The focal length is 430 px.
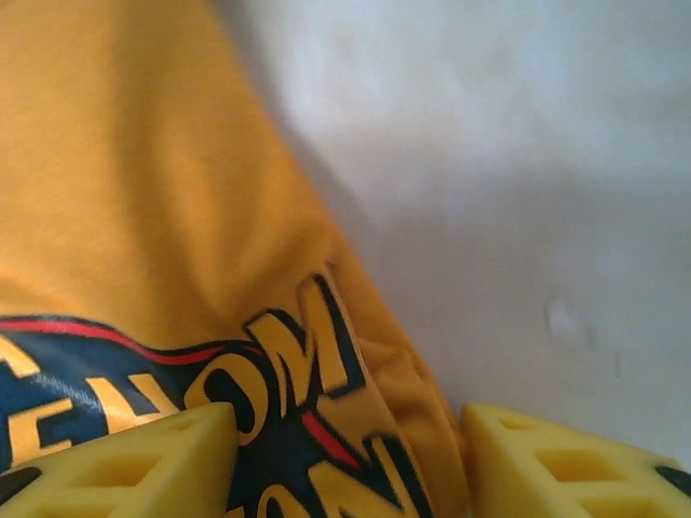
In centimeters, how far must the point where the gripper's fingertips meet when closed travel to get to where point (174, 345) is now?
4.2

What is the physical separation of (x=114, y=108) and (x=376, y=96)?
5.9 cm

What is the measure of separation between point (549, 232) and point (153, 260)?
8.5cm

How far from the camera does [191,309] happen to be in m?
0.10

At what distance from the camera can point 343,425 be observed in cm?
8.1

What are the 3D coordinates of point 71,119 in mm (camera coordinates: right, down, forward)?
(-62, -33, 95)

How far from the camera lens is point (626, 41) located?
82 mm

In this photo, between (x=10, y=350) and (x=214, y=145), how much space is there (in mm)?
66

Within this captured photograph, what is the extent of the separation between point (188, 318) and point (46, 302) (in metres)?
0.03

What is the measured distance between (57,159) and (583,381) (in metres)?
0.12

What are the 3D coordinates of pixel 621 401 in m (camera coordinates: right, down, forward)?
(0.057, 0.028, 0.086)

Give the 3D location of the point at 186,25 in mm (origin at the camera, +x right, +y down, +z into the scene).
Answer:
(-36, -54, 96)

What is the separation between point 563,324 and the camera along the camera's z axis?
0.09m

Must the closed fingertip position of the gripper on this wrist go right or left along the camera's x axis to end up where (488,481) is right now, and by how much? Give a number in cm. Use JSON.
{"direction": "right", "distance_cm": 2.6}

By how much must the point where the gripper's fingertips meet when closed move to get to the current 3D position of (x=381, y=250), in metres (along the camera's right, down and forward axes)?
(0.007, -0.038, 0.000)

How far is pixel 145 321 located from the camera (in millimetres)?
95

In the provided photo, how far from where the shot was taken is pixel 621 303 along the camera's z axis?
85mm

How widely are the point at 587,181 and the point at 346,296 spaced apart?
0.177 feet

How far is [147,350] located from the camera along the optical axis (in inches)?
3.73

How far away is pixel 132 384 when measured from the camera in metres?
0.09

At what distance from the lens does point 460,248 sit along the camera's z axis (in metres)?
0.09
